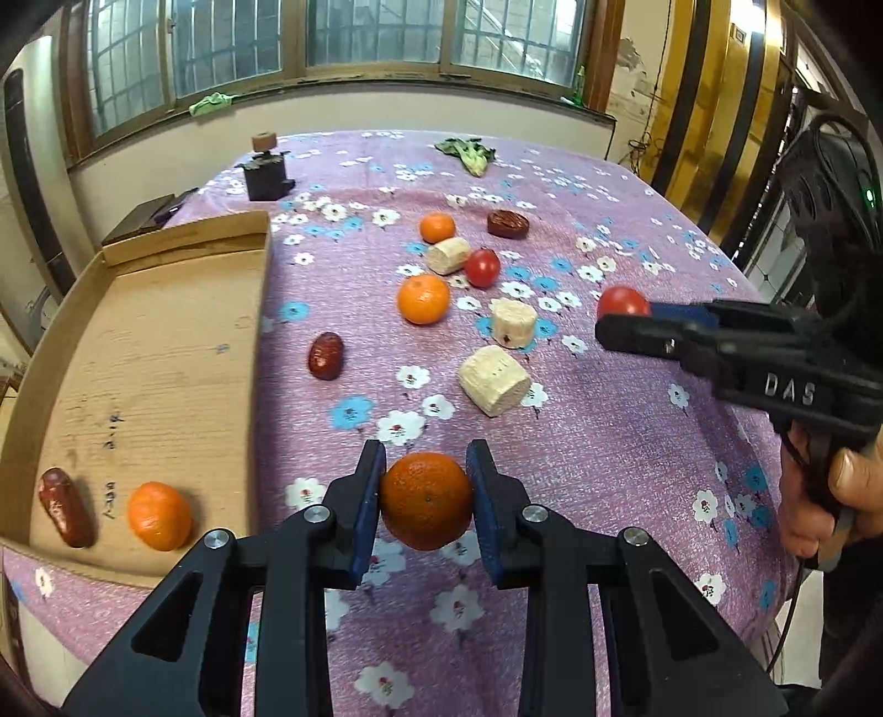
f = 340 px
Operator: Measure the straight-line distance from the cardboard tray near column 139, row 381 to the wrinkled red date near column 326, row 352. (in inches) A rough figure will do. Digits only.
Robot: 6
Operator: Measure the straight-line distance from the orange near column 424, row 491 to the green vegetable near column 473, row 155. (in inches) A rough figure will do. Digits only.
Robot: 21
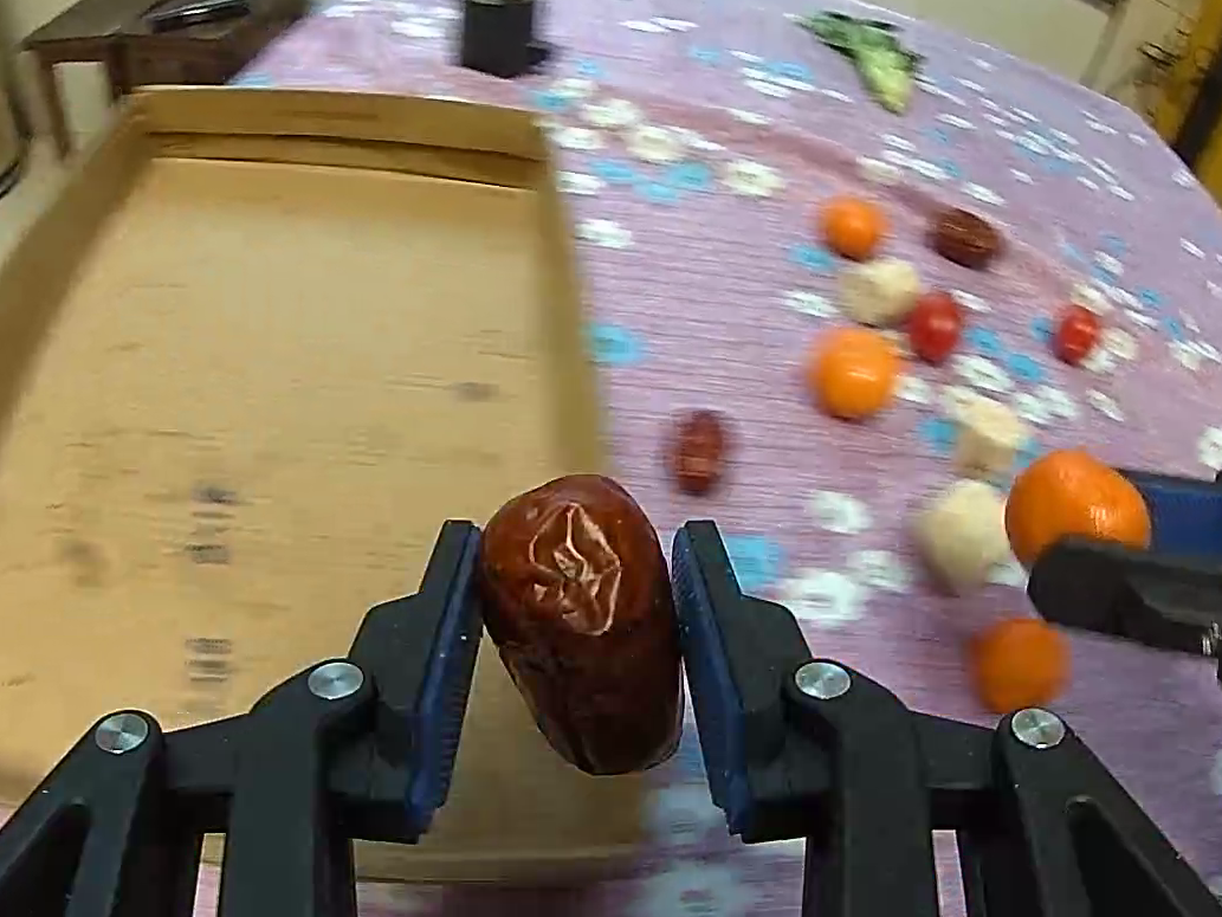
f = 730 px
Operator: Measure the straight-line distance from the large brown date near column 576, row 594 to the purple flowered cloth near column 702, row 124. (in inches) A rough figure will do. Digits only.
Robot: 14
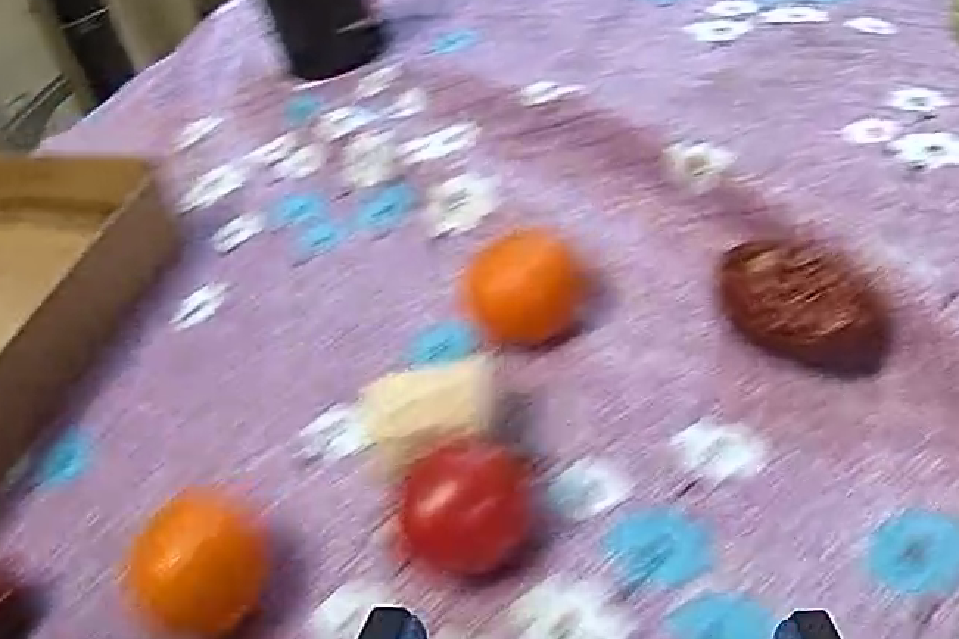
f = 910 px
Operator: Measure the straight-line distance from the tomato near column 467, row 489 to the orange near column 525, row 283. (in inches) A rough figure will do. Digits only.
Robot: 3
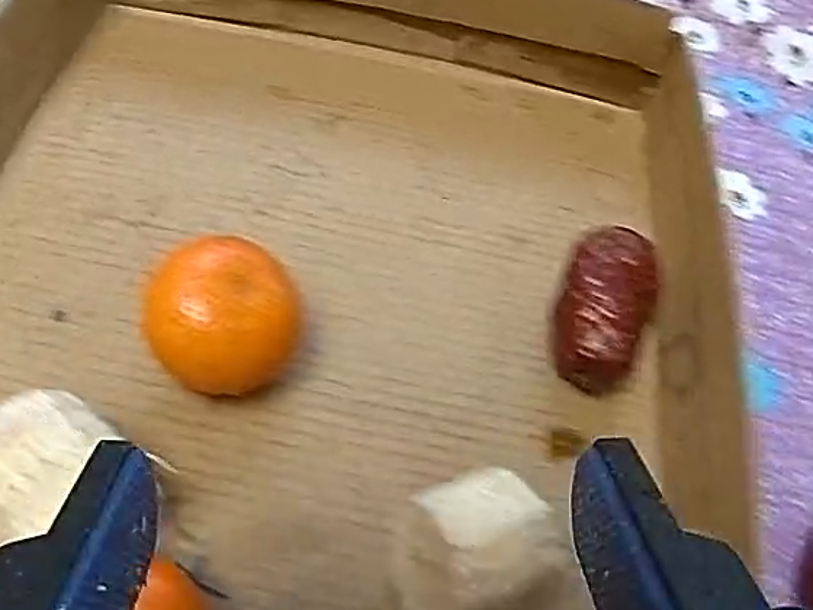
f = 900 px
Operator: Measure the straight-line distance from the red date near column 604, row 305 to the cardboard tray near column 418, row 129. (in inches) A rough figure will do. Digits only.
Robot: 4
